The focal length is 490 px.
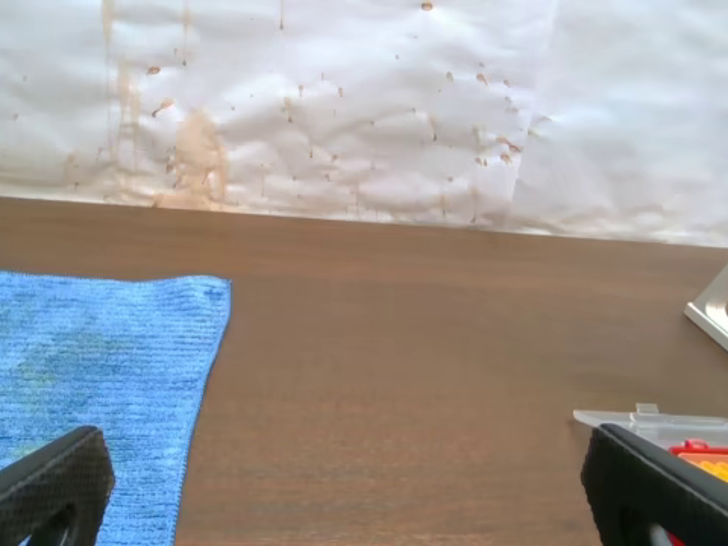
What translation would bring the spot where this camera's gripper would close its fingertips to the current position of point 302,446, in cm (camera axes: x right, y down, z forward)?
(-3.3, 7.2, 20.7)

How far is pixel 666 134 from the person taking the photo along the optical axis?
2.013ft

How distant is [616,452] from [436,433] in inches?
10.14

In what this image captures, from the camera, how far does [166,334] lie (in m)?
0.372

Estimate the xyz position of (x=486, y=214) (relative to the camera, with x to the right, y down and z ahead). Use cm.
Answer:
(15.4, -7.4, 63.5)

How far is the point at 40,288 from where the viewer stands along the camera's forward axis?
401 mm

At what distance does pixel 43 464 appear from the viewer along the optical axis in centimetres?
7.8

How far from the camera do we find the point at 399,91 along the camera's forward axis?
1.828ft

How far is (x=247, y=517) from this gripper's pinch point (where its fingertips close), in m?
0.195

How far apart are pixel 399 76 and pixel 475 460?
1.351 ft

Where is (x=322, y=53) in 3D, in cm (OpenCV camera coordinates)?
(-4.6, -23.7, 53.1)

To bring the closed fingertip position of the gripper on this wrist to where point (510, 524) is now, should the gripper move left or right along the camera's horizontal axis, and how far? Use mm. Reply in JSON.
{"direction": "right", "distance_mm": 87}

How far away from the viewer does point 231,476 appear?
277mm

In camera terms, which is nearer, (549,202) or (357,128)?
(357,128)

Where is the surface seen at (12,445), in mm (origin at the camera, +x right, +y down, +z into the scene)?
(-202, 99, 268)

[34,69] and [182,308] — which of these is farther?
[34,69]

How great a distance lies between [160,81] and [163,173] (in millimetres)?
103

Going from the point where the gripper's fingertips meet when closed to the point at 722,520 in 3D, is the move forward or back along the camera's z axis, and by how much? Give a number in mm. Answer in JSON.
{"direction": "back", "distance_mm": 33}

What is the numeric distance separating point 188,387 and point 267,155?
0.326m

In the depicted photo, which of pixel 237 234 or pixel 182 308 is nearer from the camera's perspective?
pixel 182 308

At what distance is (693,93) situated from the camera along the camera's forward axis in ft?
1.953

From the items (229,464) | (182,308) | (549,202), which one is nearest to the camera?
(229,464)

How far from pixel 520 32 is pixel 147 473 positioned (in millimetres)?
549

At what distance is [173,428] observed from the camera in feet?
0.972

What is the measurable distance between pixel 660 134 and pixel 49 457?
70.2 cm

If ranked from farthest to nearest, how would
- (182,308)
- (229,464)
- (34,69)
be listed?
(34,69) > (182,308) > (229,464)

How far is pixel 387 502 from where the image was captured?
278 millimetres
